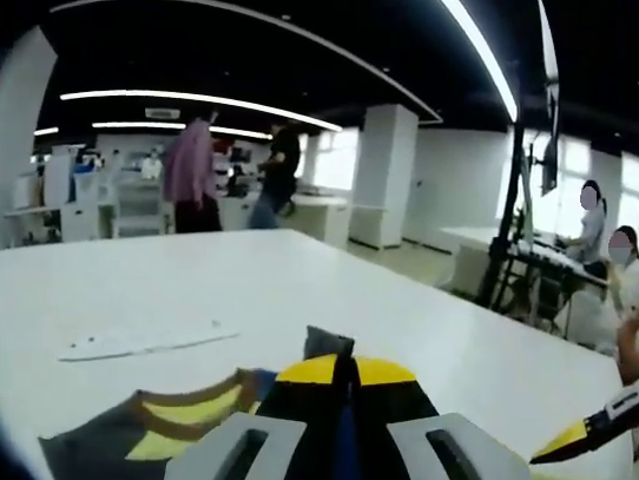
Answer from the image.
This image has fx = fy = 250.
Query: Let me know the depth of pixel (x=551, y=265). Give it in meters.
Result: 0.394 m.
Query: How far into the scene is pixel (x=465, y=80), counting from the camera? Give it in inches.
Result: 104.5 in.
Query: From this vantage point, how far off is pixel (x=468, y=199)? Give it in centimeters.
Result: 402.2 cm.
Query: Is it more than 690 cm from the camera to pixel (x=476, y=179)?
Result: No.
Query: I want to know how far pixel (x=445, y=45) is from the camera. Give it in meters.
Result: 2.008 m.
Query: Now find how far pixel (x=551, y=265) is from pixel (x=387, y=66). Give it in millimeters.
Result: 3439 mm.
